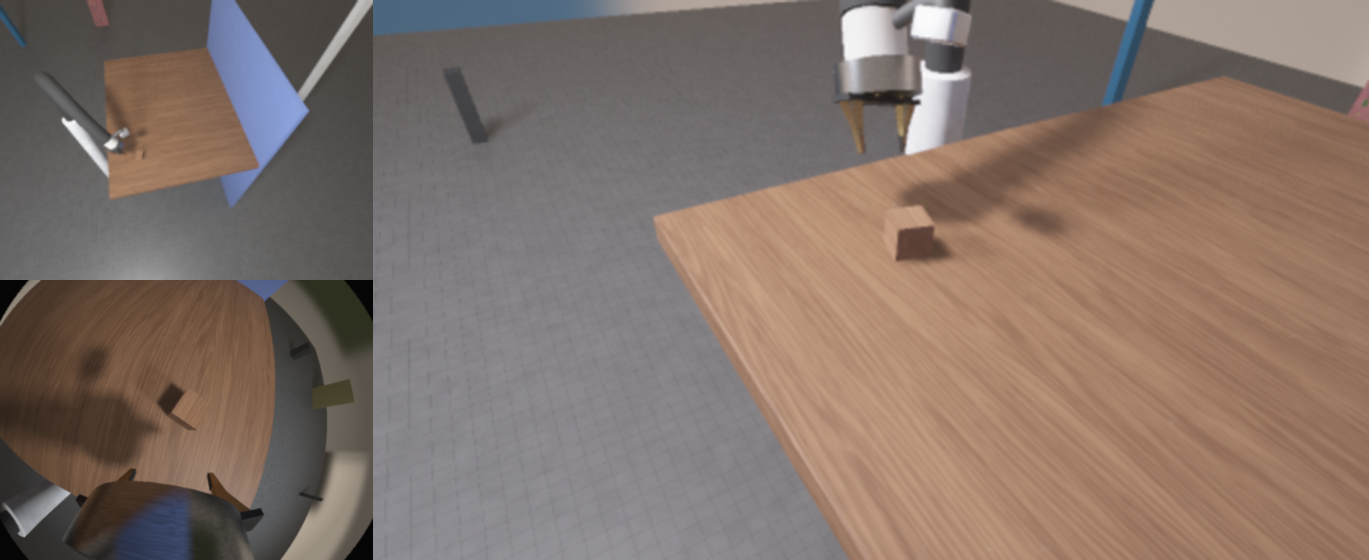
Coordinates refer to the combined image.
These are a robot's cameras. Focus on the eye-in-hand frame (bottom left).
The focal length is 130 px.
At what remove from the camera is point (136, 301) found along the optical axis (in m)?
0.159

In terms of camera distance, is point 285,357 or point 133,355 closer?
point 133,355

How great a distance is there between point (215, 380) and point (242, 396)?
2.21 inches

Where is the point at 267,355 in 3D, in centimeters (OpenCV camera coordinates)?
(18.7, -15.0, 23.9)

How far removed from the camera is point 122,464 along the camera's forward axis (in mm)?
141

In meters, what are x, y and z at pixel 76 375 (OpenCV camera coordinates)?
(-0.151, -0.062, 0.128)

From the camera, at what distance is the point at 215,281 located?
23.0 centimetres

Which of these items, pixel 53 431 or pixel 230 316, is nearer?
pixel 53 431

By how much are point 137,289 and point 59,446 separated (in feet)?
1.043

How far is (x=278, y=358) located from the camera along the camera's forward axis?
152.5 centimetres

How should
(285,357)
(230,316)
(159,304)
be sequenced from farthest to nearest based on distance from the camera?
(285,357) → (230,316) → (159,304)

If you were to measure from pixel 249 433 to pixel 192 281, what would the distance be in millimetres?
395

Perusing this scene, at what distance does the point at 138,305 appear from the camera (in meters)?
0.160

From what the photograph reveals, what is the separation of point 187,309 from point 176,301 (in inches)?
1.26

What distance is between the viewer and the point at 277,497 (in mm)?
1326

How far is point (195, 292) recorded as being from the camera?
0.654 feet

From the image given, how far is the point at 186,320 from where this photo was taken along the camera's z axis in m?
0.184
